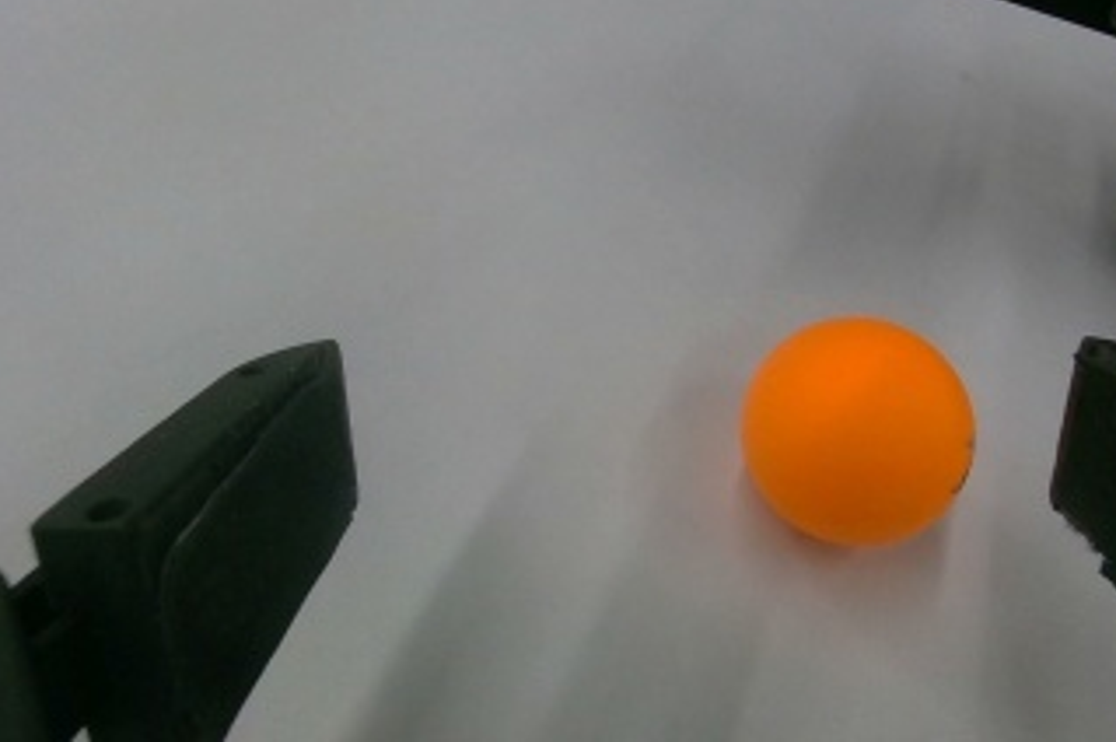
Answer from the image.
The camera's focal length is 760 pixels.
[request] Edge to edge, how wide is the orange ball (meters)?
[reply] 0.039
[request] What's the depth of the orange ball in this frame (meters)?
[reply] 0.123
